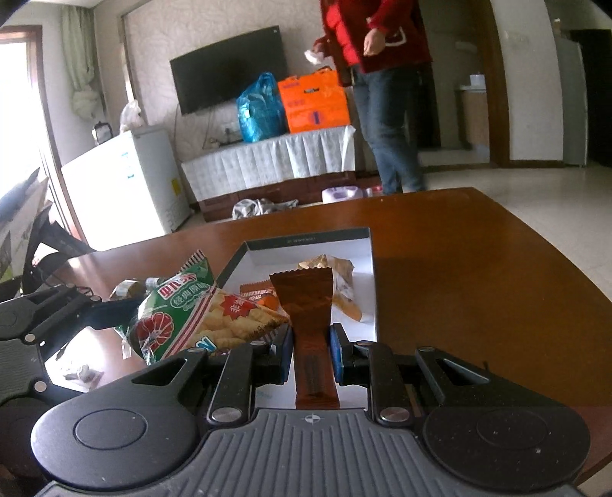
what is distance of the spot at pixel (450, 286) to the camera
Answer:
Depth: 1.0 feet.
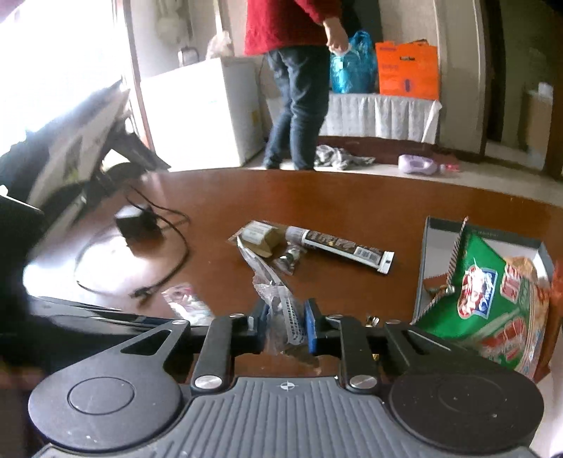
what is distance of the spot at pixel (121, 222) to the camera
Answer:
Depth: 1.3 feet.
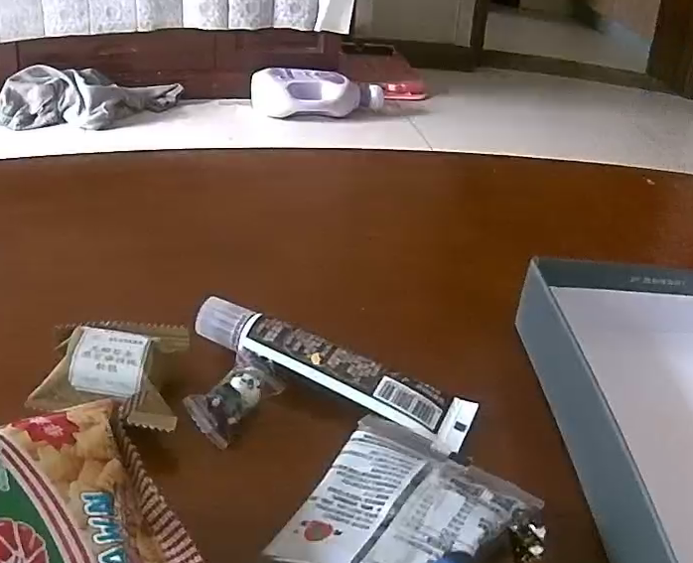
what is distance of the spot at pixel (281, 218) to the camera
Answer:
Depth: 1.6 feet.
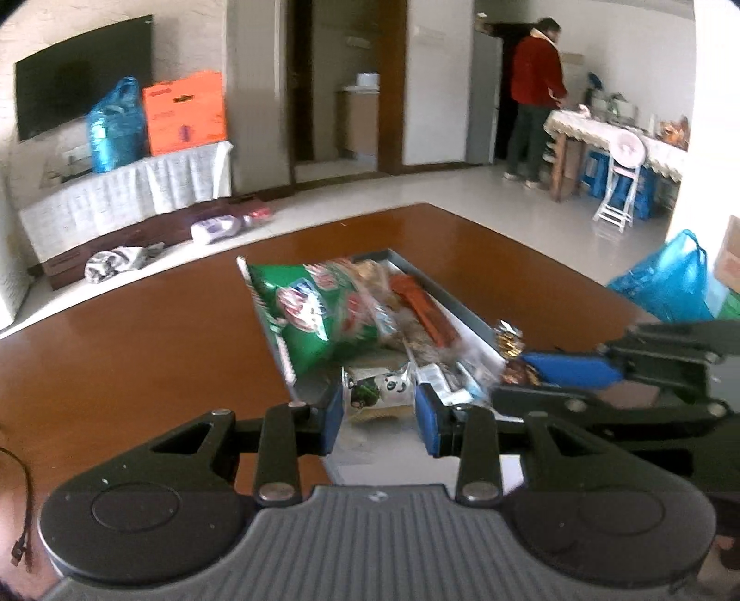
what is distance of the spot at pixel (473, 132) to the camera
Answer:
Depth: 9.6 feet.
